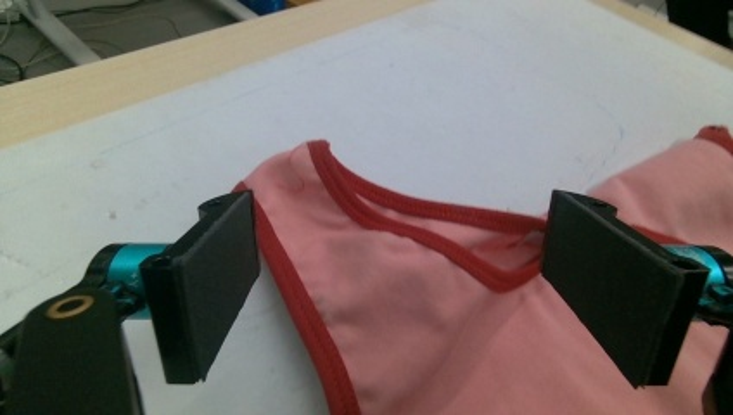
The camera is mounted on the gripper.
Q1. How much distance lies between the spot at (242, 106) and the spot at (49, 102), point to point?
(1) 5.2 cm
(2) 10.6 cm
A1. (2) 10.6 cm

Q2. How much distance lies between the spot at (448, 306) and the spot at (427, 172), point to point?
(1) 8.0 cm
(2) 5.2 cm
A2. (1) 8.0 cm

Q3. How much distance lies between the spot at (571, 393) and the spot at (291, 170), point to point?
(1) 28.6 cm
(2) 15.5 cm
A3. (2) 15.5 cm

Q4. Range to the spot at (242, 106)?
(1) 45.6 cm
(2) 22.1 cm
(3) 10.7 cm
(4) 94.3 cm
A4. (2) 22.1 cm

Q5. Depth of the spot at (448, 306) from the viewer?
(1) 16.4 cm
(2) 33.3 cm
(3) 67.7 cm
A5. (1) 16.4 cm

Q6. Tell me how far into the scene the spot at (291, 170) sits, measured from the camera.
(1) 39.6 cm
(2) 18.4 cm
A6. (2) 18.4 cm

